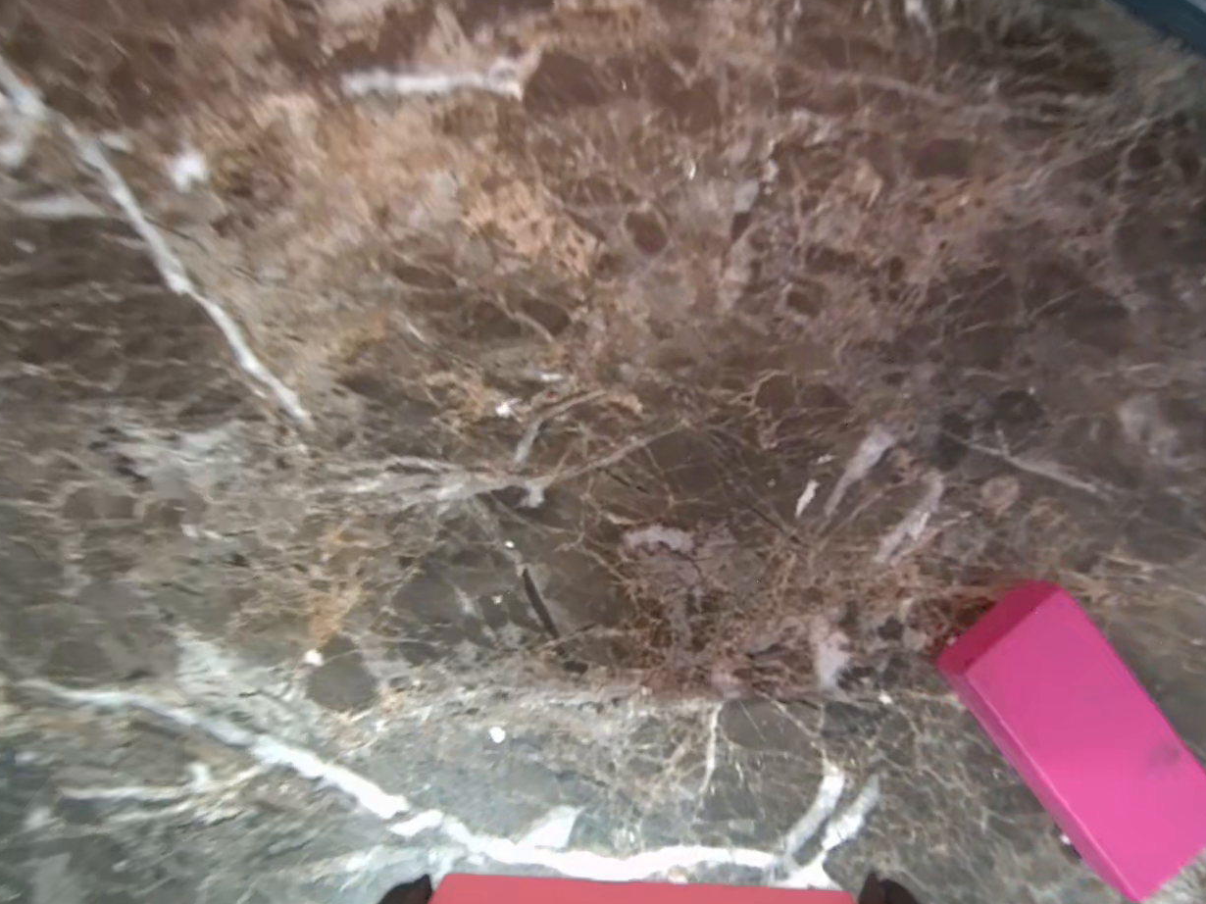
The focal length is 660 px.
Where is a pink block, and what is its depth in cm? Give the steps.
Position in the image: (1046, 685)
Opposite edges: (1027, 783), (1145, 693)
Size in pixels = √((1145 - 1027)² + (783 - 693)²) = 148 px
True size ≈ 3.1 cm
Depth = focal length · true size / size in pixels = 660 · 3.1 / 148 = 13.8 cm
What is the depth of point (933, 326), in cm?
15.5
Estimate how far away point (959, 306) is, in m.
0.155
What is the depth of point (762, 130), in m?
0.155
